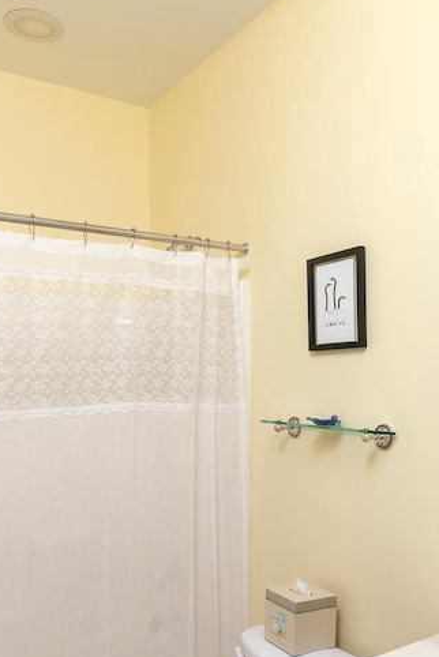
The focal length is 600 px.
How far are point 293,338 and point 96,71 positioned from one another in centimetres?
135

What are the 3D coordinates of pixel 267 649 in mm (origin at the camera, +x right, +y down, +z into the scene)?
(128, 849, 1482)

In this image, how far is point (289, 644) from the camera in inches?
57.2

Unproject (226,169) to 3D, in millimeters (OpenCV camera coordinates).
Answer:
(30, -531, 2184)

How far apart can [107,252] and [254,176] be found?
0.56m

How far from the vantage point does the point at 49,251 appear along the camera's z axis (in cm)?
173

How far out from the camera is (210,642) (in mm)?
1845

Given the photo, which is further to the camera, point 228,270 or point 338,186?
point 228,270

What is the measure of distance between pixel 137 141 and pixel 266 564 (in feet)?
6.07

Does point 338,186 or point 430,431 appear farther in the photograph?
point 338,186

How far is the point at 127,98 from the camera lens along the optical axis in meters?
2.68

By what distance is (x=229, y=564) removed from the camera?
1.91 metres

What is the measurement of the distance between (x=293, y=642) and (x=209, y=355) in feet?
2.95

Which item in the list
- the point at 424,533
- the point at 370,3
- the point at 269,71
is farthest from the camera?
the point at 269,71

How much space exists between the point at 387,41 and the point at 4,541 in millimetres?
1619

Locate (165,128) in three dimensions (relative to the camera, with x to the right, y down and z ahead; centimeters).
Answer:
(-21, -80, 263)

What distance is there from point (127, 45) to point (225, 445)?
4.67 feet

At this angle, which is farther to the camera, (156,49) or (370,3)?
(156,49)

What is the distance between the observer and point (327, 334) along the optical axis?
1665mm

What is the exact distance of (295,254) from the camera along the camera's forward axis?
1834mm

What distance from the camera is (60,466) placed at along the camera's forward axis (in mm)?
1684

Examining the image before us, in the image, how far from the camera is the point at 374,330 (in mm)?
1535

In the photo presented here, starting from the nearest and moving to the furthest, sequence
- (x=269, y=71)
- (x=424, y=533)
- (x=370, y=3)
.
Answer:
(x=424, y=533)
(x=370, y=3)
(x=269, y=71)
